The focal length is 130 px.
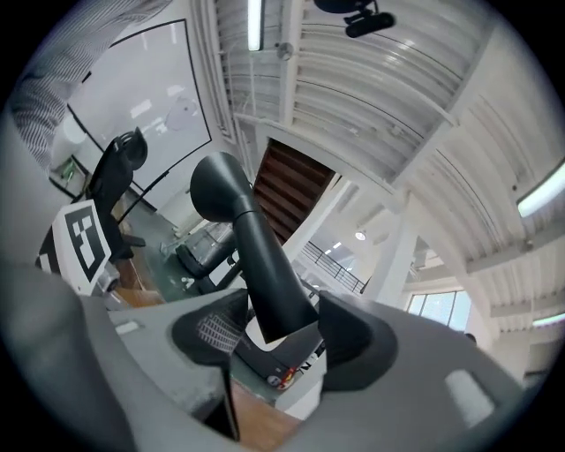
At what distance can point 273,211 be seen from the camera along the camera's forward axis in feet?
8.365

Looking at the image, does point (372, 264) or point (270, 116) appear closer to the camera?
point (270, 116)

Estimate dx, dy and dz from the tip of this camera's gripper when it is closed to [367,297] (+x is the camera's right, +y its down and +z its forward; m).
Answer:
(0.700, 0.546, 0.811)

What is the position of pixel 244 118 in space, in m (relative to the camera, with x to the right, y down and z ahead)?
(-0.646, -1.769, 1.837)

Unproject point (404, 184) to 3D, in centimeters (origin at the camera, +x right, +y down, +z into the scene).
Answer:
(152.8, -50.2, 130.6)

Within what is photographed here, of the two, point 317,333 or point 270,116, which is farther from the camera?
point 270,116

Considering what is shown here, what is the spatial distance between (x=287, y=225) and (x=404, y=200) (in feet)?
6.076

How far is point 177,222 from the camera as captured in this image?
10.156ft

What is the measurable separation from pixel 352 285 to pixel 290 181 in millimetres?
6367

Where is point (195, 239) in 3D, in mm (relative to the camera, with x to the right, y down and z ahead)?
(-1486, 253, 2008)

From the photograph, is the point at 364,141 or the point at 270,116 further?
the point at 270,116

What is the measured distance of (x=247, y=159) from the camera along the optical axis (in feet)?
9.304

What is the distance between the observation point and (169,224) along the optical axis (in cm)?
273.9

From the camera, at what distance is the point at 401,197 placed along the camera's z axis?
1.290 m

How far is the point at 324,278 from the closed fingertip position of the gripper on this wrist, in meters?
6.843

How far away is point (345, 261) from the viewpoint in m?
6.709

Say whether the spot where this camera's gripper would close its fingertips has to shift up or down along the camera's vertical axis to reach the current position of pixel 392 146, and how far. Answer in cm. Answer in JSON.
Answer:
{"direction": "up", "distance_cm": 91.5}

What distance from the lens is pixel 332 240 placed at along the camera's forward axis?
6853mm

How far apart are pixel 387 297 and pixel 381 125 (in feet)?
5.401

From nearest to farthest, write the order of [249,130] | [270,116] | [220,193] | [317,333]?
1. [220,193]
2. [317,333]
3. [270,116]
4. [249,130]

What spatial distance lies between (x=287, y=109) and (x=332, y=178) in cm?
115.6

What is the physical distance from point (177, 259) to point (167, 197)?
1.690 m

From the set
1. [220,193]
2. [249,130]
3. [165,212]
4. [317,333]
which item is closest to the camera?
[220,193]

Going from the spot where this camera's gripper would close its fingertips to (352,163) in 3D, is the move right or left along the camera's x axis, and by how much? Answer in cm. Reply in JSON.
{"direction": "right", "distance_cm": 82.0}

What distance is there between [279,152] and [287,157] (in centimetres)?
17.4

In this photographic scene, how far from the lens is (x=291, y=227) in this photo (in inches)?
95.33

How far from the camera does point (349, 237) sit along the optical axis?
21.154ft
